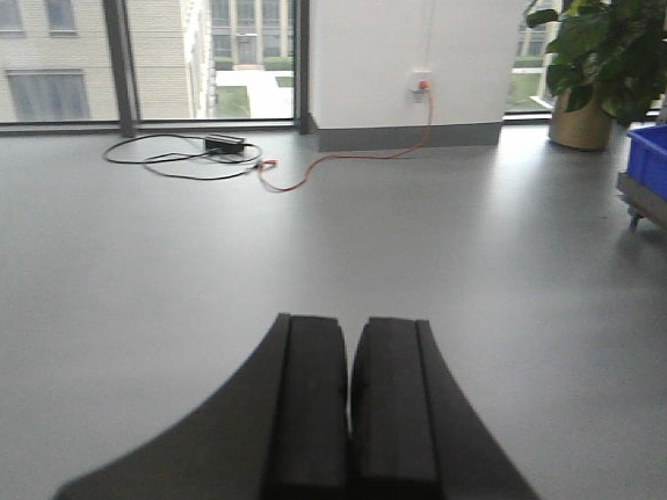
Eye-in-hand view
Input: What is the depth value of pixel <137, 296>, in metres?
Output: 1.708 m
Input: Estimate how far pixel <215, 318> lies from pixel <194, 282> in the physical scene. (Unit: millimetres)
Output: 202 mm
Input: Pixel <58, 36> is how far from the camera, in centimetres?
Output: 274.6 cm
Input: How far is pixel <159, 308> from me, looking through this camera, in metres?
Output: 1.661 m
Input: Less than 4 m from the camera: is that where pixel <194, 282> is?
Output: yes
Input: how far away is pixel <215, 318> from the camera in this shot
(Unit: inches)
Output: 64.1 in
